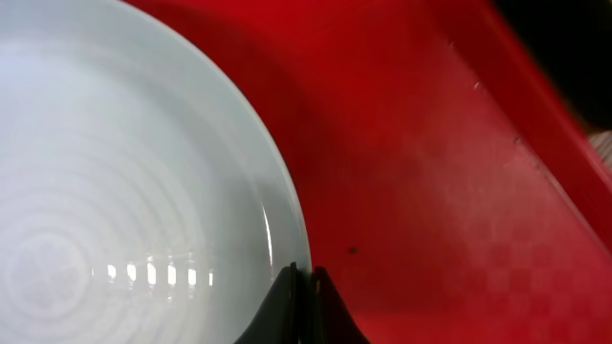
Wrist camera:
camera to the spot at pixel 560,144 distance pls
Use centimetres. 15 cm
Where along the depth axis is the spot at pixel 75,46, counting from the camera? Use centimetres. 11 cm
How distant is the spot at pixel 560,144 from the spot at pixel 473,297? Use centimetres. 8 cm
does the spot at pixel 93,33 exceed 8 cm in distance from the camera yep
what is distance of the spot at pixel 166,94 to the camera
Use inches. 4 in
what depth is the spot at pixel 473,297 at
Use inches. 6 in
